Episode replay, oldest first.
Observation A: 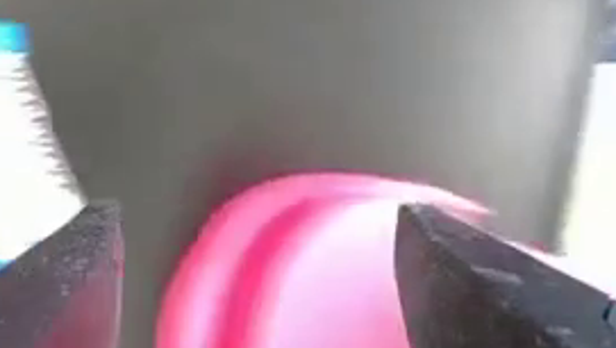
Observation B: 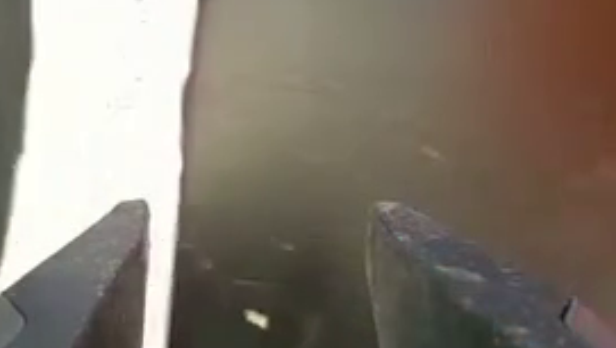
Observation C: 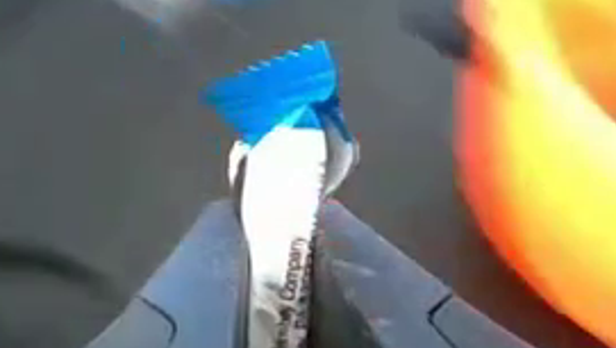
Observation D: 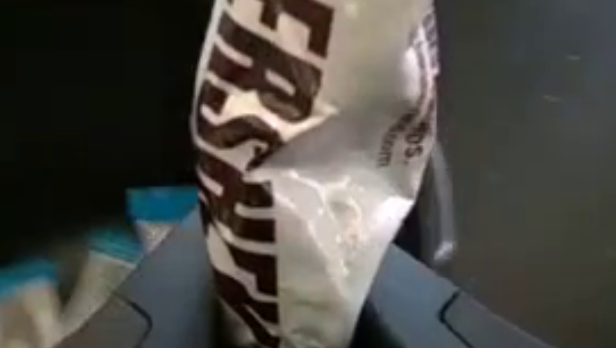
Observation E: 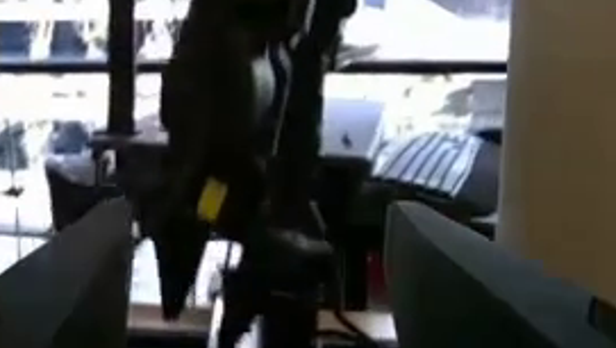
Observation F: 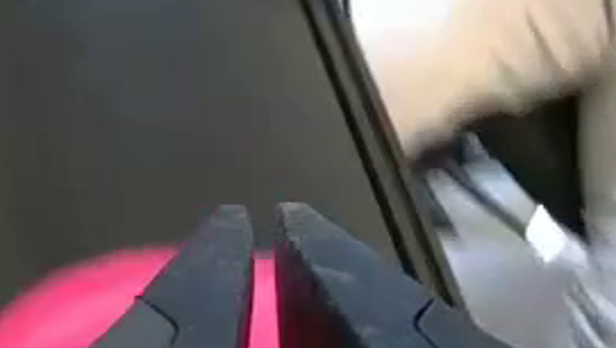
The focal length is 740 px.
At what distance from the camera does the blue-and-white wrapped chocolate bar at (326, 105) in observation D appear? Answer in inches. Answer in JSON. {"estimate_in": 2.7}
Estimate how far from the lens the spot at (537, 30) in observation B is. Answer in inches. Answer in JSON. {"estimate_in": 5.9}
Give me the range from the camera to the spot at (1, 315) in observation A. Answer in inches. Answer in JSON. {"estimate_in": 2.6}
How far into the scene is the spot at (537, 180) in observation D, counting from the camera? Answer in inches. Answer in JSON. {"estimate_in": 13.9}
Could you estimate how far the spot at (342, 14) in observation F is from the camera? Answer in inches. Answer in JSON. {"estimate_in": 15.1}
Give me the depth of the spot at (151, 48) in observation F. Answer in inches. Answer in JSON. {"estimate_in": 13.0}
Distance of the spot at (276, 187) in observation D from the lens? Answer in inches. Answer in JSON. {"estimate_in": 2.8}
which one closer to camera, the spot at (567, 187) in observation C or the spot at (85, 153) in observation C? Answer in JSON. {"estimate": "spot at (567, 187) in observation C"}
